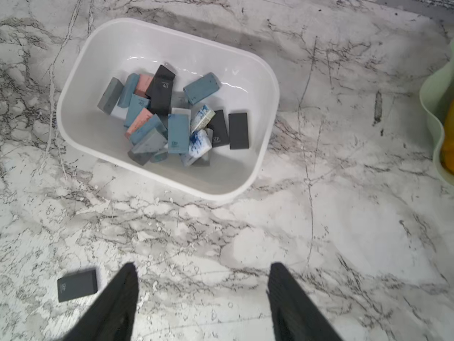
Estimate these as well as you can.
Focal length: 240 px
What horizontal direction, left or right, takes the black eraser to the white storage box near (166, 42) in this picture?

Right

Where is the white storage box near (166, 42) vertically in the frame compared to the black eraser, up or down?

Up

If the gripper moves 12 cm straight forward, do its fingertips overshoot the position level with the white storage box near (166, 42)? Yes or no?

No

